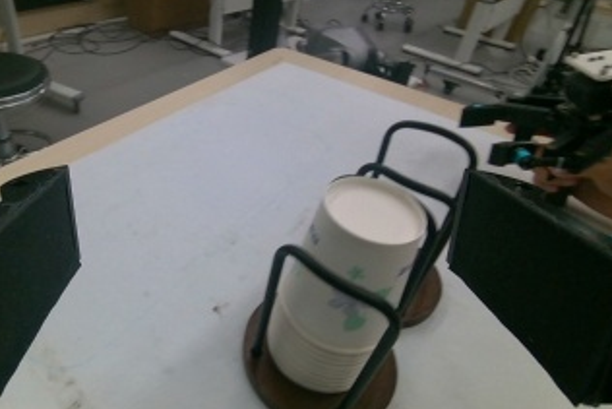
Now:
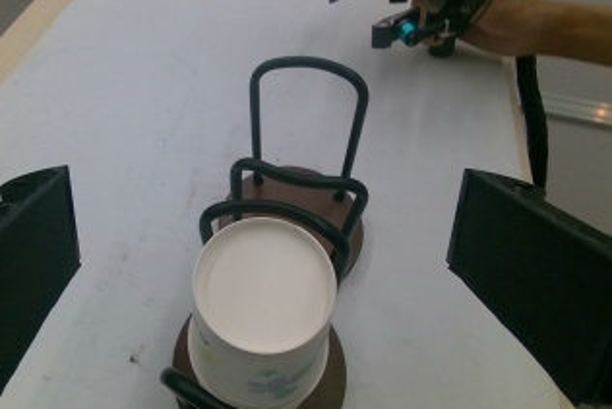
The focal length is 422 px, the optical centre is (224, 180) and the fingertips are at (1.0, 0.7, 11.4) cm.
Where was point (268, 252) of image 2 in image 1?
[376, 203]
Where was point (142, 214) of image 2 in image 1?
[256, 220]
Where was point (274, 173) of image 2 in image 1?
[391, 174]
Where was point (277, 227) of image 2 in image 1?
[388, 192]
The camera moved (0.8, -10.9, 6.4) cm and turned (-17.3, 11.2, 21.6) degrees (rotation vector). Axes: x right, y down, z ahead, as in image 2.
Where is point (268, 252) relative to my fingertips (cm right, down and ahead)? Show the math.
Same point in image 1: (376, 203)
Lens distortion: small
Corrected for the turn = (376, 203) rotated by (17.3, -11.2, -21.6) degrees = (268, 35)
Disparity in y = 35 - 252 = -217 px
Pixels from centre = 35 - 180 = -145 px
Depth = (focal length * move down - pixels from centre * move ahead) / disparity = (422 * (-10.9) - (-145) * 6.4) / (-217) = (-4599.8 - (-928)) / (-217) = -3671.8 / (-217) = 16.9 cm
Right of the camera = (x - centre x) * depth / focal length = (268 - 224) * 16.9 / 422 = 1.8 cm
Down from the camera = (y - centre y) * depth / focal length = (252 - 180) * 16.9 / 422 = 2.9 cm
From the fingertips = (right, down, depth) - fingertips = (1.8, 2.9, 16.9) - (1.0, 0.7, 11.4) = (0.8, 2.2, 5.5) cm
Is that point where the fingertips would close? no
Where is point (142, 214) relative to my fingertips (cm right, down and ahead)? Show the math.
Same point in image 1: (256, 220)
Lens distortion: small
Corrected for the turn = (256, 220) rotated by (17.3, -11.2, -21.6) degrees = (163, 95)
Disparity in y = 95 - 214 = -119 px
Pixels from centre = 95 - 180 = -85 px
Depth = (focal length * move down - pixels from centre * move ahead) / disparity = (422 * (-10.9) - (-85) * 6.4) / (-119) = (-4599.8 - (-544)) / (-119) = -4055.8 / (-119) = 34.1 cm
Right of the camera = (x - centre x) * depth / focal length = (142 - 224) * 34.1 / 422 = -6.6 cm
Down from the camera = (y - centre y) * depth / focal length = (214 - 180) * 34.1 / 422 = 2.7 cm
From the fingertips = (right, down, depth) - fingertips = (-6.6, 2.7, 34.1) - (1.0, 0.7, 11.4) = (-7.6, 2.0, 22.7) cm
Is that point where the fingertips would close? no
